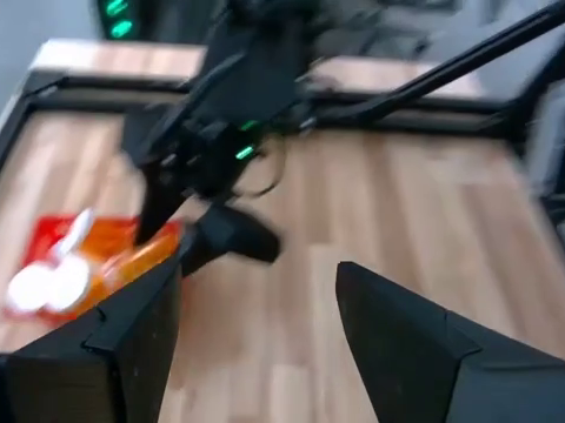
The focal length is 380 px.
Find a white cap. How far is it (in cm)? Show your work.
Location: (71, 277)
Opposite edges: (62, 312), (78, 256)
Size in the image = sqrt((78 - 62)**2 + (312 - 256)**2) = 58 px
Physical size ~ 4.9 cm
Depth = focal length * physical size / size in the image = 380 * 4.9 / 58 = 32.1 cm
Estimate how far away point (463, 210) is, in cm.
50.4
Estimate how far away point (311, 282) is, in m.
0.438
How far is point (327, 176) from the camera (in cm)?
52.9
